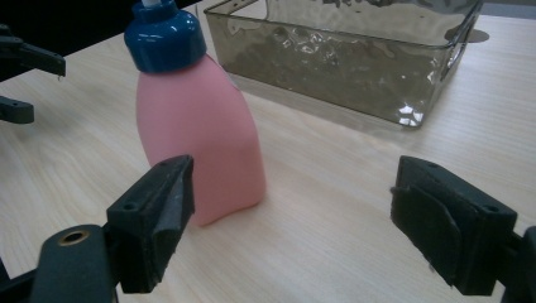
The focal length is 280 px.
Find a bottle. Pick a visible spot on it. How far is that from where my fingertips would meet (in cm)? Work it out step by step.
Where the fingertips would meet: at (289, 167), depth ≈ 11.2 cm
Bottle: at (194, 116), depth ≈ 14.5 cm
Ahead = object depth − fingertip depth = 14.5 − 11.2 = 3.3 cm
Right of the fingertips ≈ -4.8 cm
Down from the fingertips ≈ -2.5 cm
Straight-line distance = √(ahead² + right² + down²) = √(3.3² + (-4.8)² + (-2.5)²) = 6.3 cm
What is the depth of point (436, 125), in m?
0.247
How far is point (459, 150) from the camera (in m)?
0.222
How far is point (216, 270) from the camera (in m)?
0.176
